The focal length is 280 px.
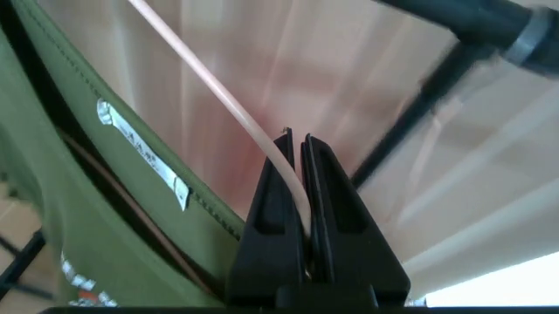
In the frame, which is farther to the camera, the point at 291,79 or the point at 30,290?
the point at 30,290

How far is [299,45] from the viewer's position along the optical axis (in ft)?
1.704

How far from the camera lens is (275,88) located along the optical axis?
606 millimetres

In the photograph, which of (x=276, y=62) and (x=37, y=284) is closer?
(x=276, y=62)

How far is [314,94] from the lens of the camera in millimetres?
611

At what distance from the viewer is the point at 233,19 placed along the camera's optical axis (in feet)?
1.598

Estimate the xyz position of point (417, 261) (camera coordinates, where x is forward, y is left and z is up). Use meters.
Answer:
(1.048, -0.522, -0.395)

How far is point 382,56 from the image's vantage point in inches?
20.56

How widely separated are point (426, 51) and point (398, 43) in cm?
5.6

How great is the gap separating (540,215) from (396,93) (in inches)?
20.51

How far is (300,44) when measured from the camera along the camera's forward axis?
51.8 centimetres

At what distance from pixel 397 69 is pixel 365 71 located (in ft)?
0.200

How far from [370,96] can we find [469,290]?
79.8cm

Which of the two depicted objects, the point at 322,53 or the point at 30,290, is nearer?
the point at 322,53

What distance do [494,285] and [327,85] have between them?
0.842m

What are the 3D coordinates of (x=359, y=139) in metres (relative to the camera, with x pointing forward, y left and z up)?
(0.707, -0.205, 0.043)

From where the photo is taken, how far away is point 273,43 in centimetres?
51.9

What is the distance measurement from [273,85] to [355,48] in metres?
0.180

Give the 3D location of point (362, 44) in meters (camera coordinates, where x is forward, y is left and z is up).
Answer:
(0.506, -0.153, 0.201)

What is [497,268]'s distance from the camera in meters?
0.833

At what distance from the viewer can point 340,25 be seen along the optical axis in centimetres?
48.1
